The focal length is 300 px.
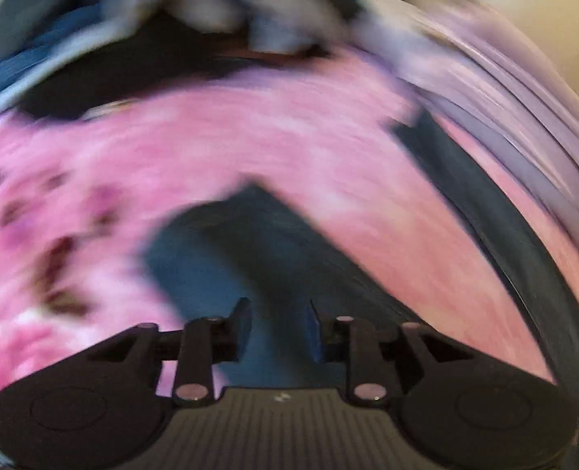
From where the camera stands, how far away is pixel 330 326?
106mm

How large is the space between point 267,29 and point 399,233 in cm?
31.4

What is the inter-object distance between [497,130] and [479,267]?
351 millimetres

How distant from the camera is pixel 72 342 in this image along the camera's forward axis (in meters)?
0.155

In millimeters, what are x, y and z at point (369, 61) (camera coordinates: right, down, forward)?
(180, -384, 580)

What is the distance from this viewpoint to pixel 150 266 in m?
0.206

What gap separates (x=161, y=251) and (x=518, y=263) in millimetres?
455

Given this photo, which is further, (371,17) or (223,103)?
(371,17)

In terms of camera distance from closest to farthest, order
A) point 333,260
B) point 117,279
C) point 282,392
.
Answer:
point 282,392 → point 117,279 → point 333,260

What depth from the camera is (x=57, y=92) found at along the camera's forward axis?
24.6 centimetres

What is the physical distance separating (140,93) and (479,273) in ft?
1.545

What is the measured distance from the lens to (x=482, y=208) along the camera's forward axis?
15.35 inches

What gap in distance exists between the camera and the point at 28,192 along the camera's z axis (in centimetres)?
19.7

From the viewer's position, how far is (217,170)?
0.285 metres

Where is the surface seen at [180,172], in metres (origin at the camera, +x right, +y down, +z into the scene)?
(-0.102, -0.058, 0.267)

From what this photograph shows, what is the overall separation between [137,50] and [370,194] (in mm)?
323

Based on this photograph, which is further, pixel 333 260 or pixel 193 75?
pixel 193 75

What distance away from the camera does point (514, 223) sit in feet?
1.313

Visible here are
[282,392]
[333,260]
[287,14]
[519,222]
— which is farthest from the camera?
[519,222]

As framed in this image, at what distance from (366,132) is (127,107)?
1.031 ft

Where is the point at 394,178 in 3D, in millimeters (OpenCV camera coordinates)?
(132, -71, 364)

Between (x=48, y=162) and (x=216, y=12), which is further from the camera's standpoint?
(x=216, y=12)

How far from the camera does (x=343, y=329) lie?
10.0 cm
